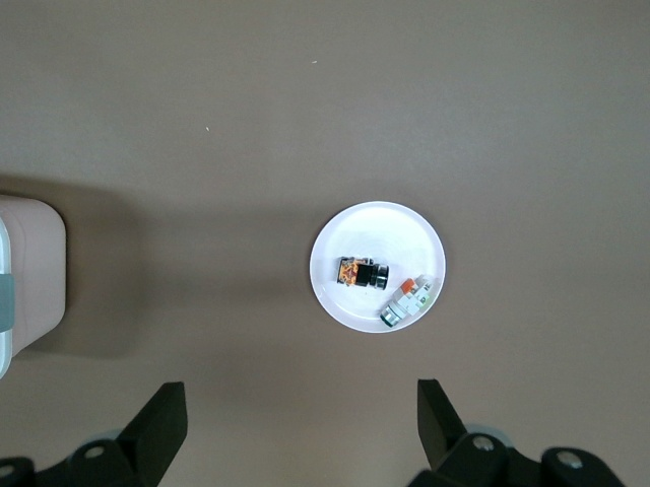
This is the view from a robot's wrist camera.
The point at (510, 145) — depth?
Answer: The depth is 0.519m.
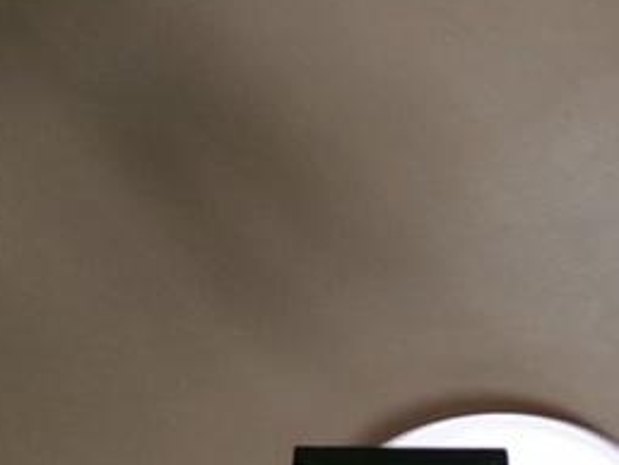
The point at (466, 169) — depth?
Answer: The depth is 0.406m.
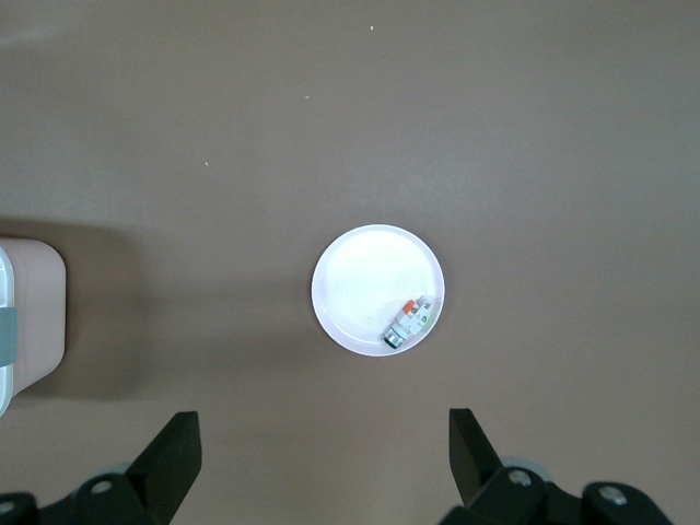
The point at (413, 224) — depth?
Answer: The depth is 0.598m.
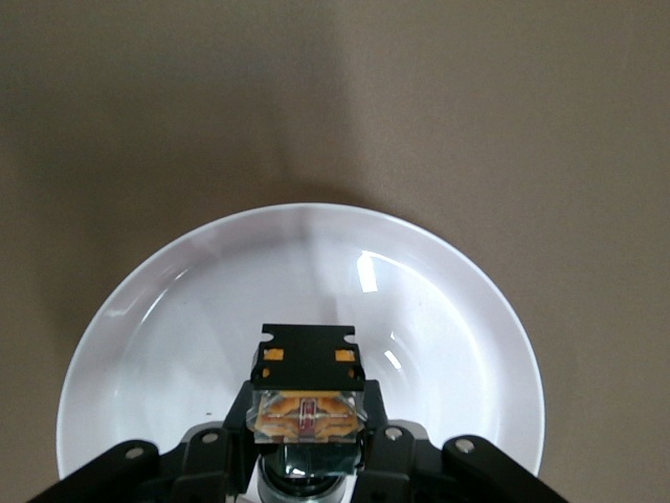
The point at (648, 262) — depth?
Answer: The depth is 0.175m.
